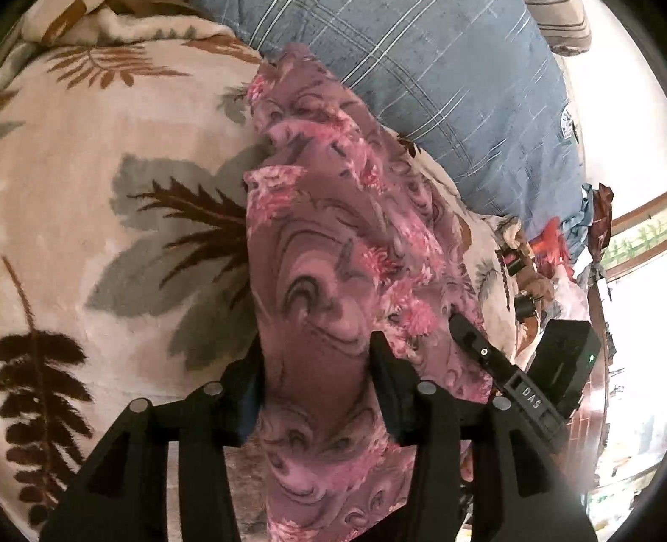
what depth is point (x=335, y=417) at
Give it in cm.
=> 8.4 centimeters
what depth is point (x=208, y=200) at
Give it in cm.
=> 12.6 centimeters
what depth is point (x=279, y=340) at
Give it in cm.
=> 8.8 centimeters
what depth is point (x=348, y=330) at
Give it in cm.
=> 9.3 centimeters
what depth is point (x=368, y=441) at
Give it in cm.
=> 8.8 centimeters
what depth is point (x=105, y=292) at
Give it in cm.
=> 8.0 centimeters
